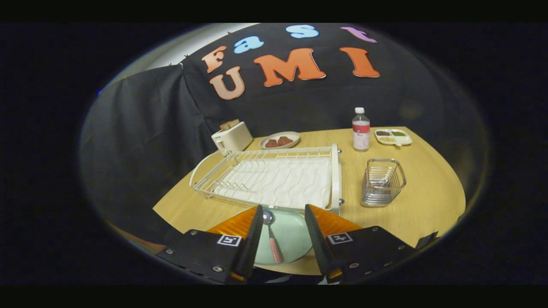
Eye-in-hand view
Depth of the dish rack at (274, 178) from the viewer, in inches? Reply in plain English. Measured from the camera, the dish rack at (274, 178) is 17.3 inches away.
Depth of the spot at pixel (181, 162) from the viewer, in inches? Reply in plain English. Measured from the camera, the spot at pixel (181, 162) is 36.1 inches away.
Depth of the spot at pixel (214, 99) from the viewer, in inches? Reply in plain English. Measured from the camera, the spot at pixel (214, 99) is 32.0 inches away.
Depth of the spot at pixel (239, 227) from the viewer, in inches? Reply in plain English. Measured from the camera, the spot at pixel (239, 227) is 3.8 inches away.
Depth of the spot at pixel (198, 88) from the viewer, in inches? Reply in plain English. Measured from the camera, the spot at pixel (198, 88) is 31.2 inches away.
